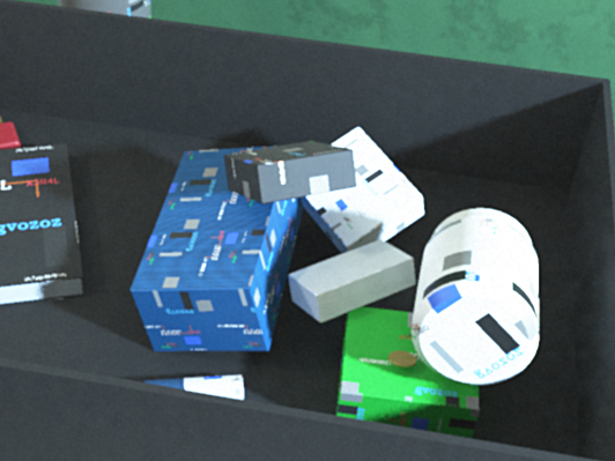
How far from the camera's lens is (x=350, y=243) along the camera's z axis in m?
0.843

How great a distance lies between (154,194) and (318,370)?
238 millimetres

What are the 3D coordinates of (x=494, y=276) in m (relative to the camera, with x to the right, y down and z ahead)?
(0.118, 0.029, 0.684)

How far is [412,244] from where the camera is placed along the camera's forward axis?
90.6 cm

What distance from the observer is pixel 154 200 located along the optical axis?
927mm

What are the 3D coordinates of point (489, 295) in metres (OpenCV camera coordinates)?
(0.113, 0.040, 0.674)

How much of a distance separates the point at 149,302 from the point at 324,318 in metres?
0.125

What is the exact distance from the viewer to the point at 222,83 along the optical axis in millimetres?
953

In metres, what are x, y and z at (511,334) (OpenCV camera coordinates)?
(0.129, 0.066, 0.684)

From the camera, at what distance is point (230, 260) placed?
30.07 inches

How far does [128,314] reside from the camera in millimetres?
825

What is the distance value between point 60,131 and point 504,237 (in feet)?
1.498

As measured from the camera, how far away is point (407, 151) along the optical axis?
0.971 meters

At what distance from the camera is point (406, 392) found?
2.385 feet

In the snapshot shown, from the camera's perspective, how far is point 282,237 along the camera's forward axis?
828 mm

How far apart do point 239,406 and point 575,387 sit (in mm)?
299
